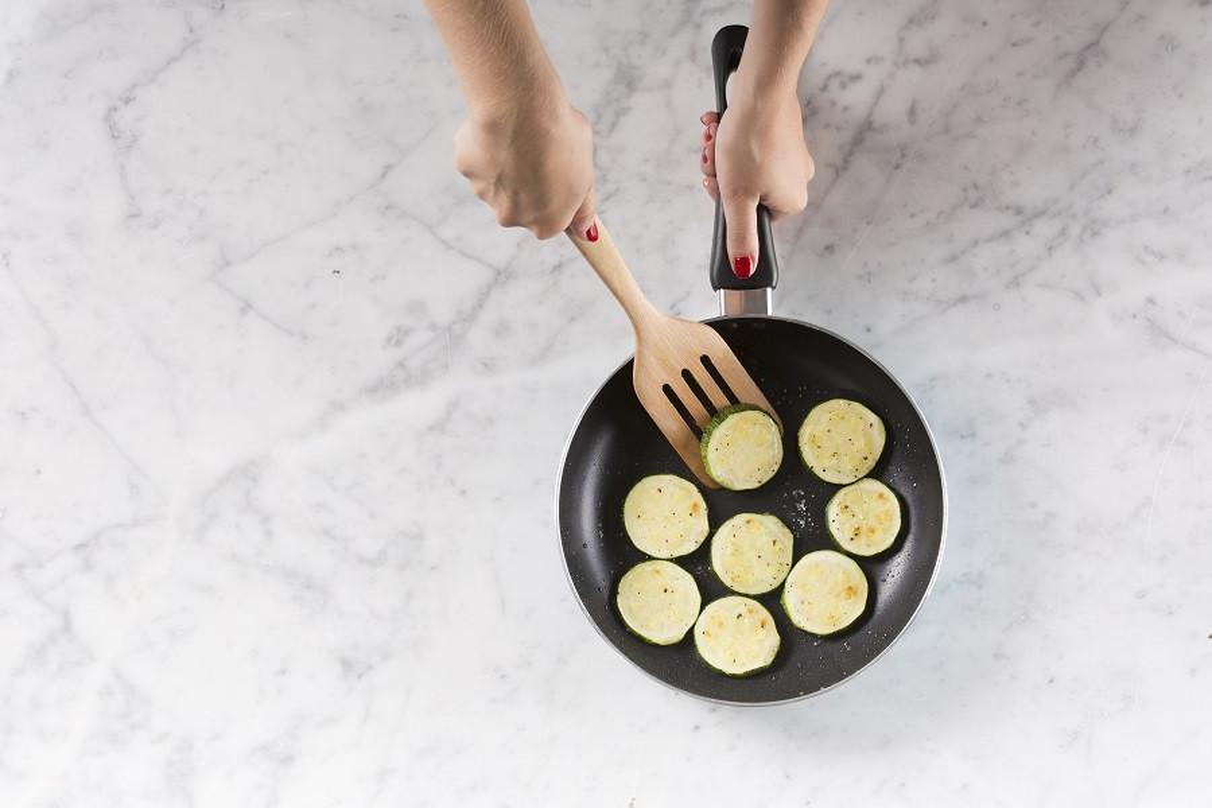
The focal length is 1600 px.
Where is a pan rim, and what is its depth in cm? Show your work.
Location: (911, 616)
Opposite edges: (566, 578), (940, 459)
Span in pixels = sqrt((940 - 566)**2 + (578 - 459)**2) = 392 px
True span ~ 23.8 cm
Distance from the camera = focal length * true span / span in pixels = 1600 * 23.8 / 392 = 97.1 cm
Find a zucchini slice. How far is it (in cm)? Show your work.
Location: (742, 447)
Opposite edges: (738, 490), (745, 404)
Span in pixels = sqrt((745 - 738)**2 + (490 - 404)**2) = 86 px
True span ~ 5.3 cm
Distance from the camera = focal length * true span / span in pixels = 1600 * 5.3 / 86 = 98.6 cm
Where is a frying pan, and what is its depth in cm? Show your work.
Location: (788, 494)
Opposite edges: (739, 26), (756, 699)
Span in pixels = sqrt((756 - 739)**2 + (699 - 26)**2) = 673 px
True span ~ 42.1 cm
Distance from the camera = focal length * true span / span in pixels = 1600 * 42.1 / 673 = 100.1 cm
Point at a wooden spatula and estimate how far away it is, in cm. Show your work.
Location: (675, 360)
Opposite edges: (597, 220), (718, 486)
Span in pixels = sqrt((718 - 597)**2 + (486 - 220)**2) = 292 px
True span ~ 18.1 cm
Distance from the camera = focal length * true span / span in pixels = 1600 * 18.1 / 292 = 99.2 cm
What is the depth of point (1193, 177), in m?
1.001
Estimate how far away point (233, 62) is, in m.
1.043
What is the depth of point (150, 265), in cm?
104.6
